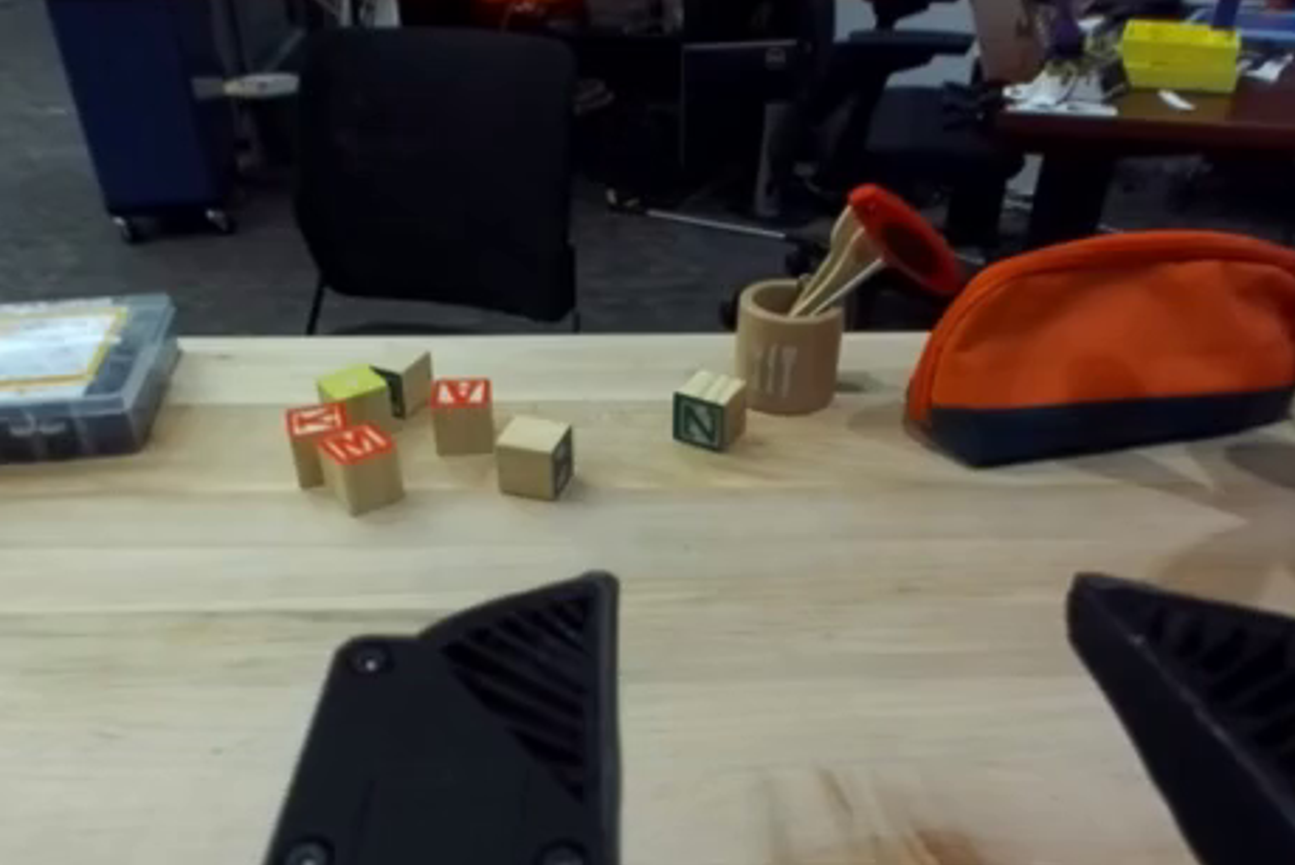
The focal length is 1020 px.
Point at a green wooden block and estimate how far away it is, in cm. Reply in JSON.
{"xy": [708, 415], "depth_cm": 54.2}
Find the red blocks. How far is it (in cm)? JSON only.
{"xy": [336, 438], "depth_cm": 50.7}
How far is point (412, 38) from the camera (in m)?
1.474
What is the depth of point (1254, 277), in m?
0.540
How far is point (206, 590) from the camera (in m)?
0.459
